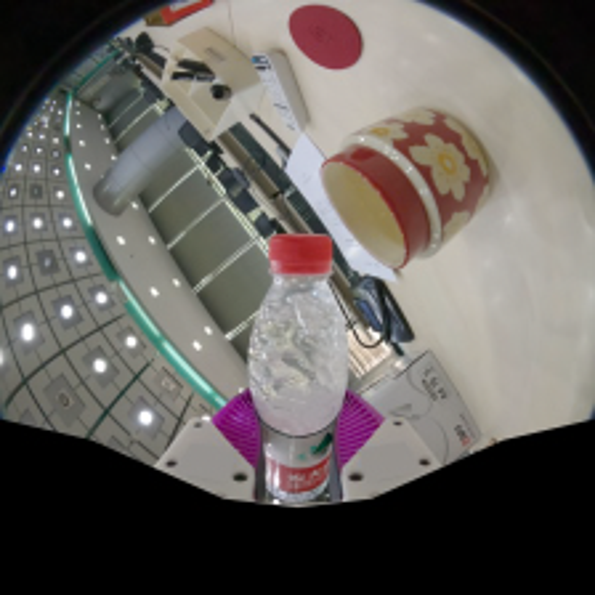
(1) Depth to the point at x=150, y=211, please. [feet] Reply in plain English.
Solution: The camera is 16.4ft from the point at x=150, y=211.
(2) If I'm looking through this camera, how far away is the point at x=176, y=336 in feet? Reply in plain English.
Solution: Maybe 11.0ft.
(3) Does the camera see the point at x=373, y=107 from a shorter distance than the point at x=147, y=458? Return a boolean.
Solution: True
